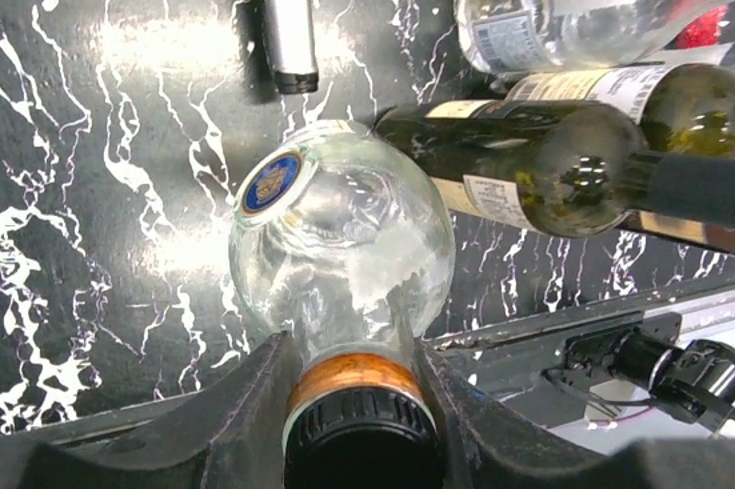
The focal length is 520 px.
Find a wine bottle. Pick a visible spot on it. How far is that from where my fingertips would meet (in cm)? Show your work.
Where the fingertips would meet: at (350, 347), depth ≈ 14.9 cm
Wine bottle: at (563, 169), depth ≈ 25.7 cm
Forward = object depth − fingertip depth = 25.7 − 14.9 = 10.8 cm
Right of the fingertips ≈ 10.4 cm
Down from the fingertips ≈ -7.5 cm
Total distance = √(forward² + right² + down²) = √(10.8² + 10.4² + (-7.5)²) = 16.8 cm
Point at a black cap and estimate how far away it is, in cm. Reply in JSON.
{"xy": [362, 465], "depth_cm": 10.0}
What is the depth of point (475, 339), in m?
0.539
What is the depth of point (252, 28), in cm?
36.1
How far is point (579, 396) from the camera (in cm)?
63.1
